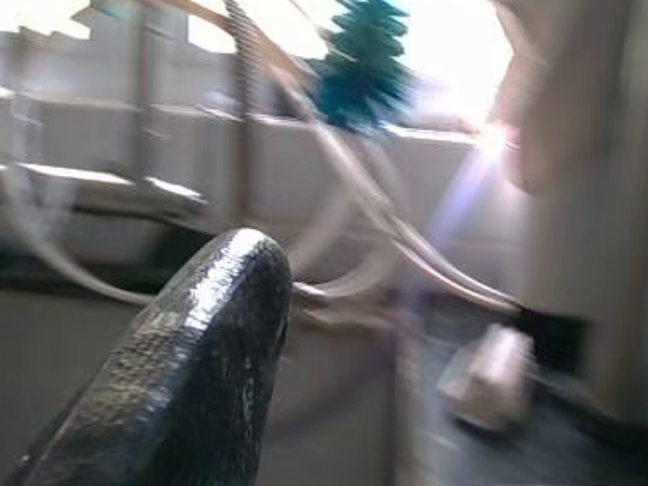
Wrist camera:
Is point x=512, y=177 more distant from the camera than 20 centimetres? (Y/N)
Y

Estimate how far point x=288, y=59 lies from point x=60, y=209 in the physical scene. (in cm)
20.1 centimetres

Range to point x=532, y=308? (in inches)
17.7 inches

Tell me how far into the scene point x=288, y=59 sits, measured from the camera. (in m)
0.428 metres

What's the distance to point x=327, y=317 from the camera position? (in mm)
409 millimetres

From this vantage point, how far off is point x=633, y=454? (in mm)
292 millimetres

